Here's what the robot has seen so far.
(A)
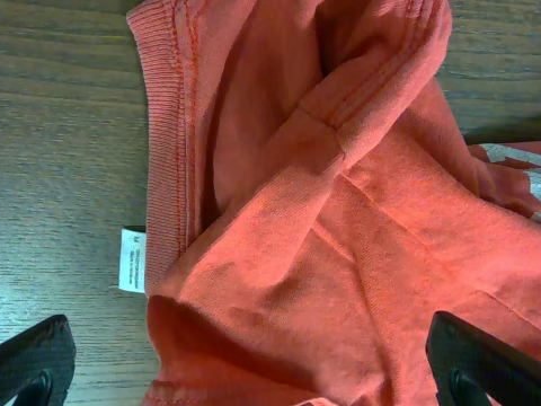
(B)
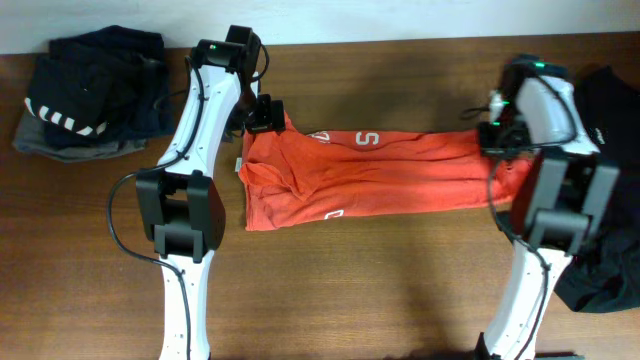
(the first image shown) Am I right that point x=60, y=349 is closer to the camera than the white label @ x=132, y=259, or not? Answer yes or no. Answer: yes
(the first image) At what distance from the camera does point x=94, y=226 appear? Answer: 0.162 m
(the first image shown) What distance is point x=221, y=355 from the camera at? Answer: 0.175 m
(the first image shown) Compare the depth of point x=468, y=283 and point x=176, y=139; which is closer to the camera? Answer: point x=176, y=139
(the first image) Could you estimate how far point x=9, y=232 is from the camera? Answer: 0.159 m
